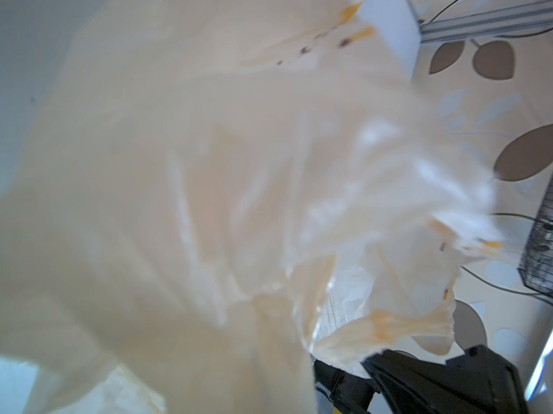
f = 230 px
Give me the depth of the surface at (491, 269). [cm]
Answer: 56.9
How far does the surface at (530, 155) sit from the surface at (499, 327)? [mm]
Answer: 391
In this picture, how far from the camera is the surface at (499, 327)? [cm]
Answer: 56.8
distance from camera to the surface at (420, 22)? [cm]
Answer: 56.5
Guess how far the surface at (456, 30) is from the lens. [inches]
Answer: 21.9
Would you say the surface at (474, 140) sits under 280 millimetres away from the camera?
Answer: no
